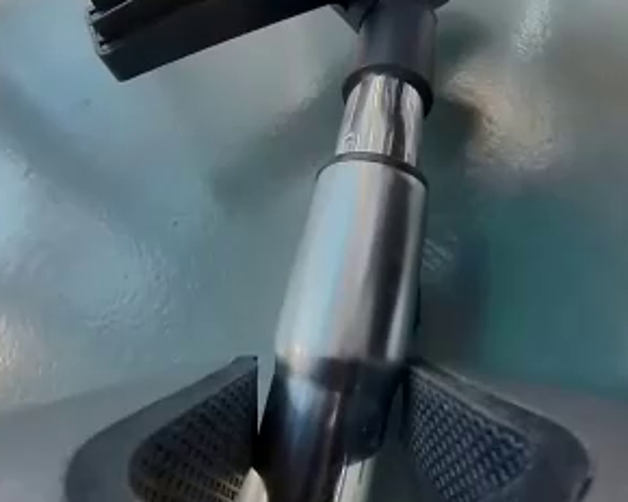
### Could you estimate how far the wand @ x=358, y=275 is from the camera?
A. 23.2 centimeters
B. 15.0 centimeters
C. 35.8 centimeters
D. 9.7 centimeters
D

### How distant is the wand @ x=358, y=275 from the surface at x=553, y=195?
A. 11.9 centimeters
B. 20.3 centimeters
A

### Let me know whether the surface at x=157, y=329 is farther from the camera than 8 centimeters.
A. Yes
B. No
A

